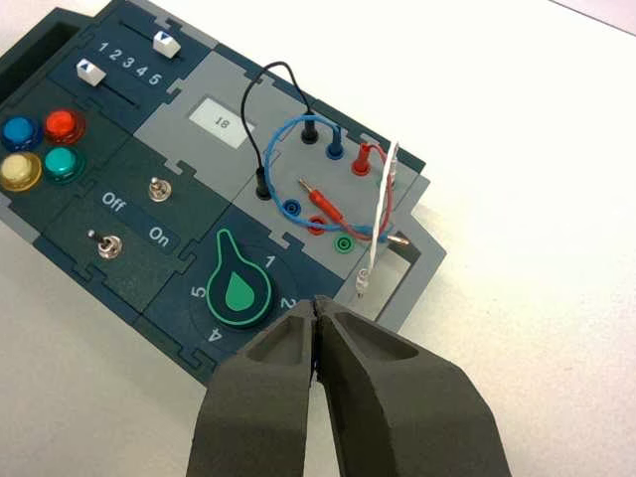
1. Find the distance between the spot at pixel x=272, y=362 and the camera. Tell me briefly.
Depth: 8.8cm.
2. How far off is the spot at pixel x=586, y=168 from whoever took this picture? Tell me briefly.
Close to 41.5cm.
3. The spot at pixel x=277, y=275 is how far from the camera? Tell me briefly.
It's 29.0cm away.
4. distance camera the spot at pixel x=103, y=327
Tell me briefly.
It's about 36.3cm away.
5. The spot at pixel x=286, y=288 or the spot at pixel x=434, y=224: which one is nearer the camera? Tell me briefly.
That would be the spot at pixel x=286, y=288.
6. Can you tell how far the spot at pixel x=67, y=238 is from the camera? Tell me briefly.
Estimated at 29.4cm.
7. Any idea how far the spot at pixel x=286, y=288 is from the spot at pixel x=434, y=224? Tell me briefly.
The distance is about 17.4cm.
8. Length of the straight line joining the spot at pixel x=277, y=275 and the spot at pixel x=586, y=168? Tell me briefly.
It comes to 32.2cm.
